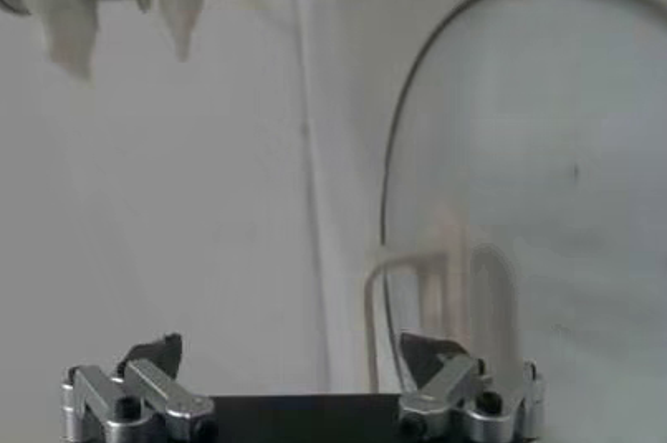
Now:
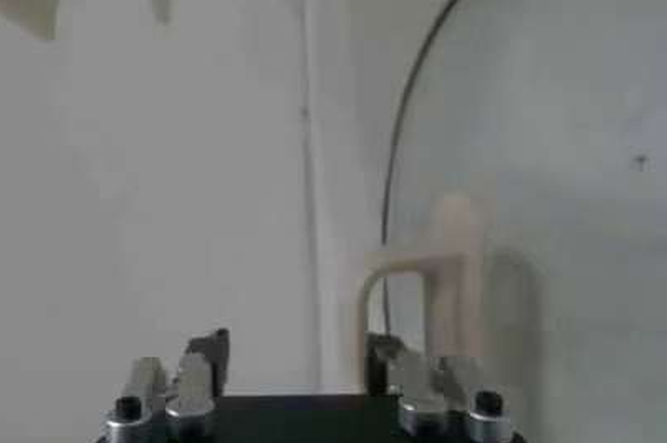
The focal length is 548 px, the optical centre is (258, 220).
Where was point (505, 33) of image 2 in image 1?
[478, 70]
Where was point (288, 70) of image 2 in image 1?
[287, 91]
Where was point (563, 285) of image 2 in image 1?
[532, 278]
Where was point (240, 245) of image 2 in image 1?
[247, 256]
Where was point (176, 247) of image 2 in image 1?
[186, 259]
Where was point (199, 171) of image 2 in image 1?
[206, 187]
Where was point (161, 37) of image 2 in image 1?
[168, 64]
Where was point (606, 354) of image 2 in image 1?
[566, 333]
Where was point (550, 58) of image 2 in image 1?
[513, 93]
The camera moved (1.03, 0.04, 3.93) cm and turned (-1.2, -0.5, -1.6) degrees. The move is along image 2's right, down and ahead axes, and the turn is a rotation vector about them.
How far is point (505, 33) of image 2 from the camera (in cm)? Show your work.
Same point in image 1: (478, 70)
Lens distortion: small
Corrected for the turn = (478, 70) rotated by (1.2, 0.5, 1.6) degrees = (489, 63)
Disparity in y = 63 - 33 = 30 px
Pixels from centre = 63 - 220 = -157 px
Depth = (focal length × move down - pixels from centre × move ahead) / disparity = (548 × 0.04 - (-157) × 3.93) / 30 = (21.92 - (-617.01)) / 30 = 638.93 / 30 = 21.3 cm
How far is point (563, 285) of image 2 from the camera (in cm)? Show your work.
Same point in image 1: (532, 278)
Lens distortion: small
Corrected for the turn = (532, 278) rotated by (1.2, 0.5, 1.6) degrees = (536, 274)
Disparity in x = 536 - 563 = -27 px
Pixels from centre = 536 - 258 = 278 px
Depth = (focal length × move right - pixels from centre × move ahead) / disparity = (548 × 1.03 - 278 × 3.93) / (-27) = (564.44 - 1092.54) / (-27) = -528.1 / (-27) = 19.6 cm
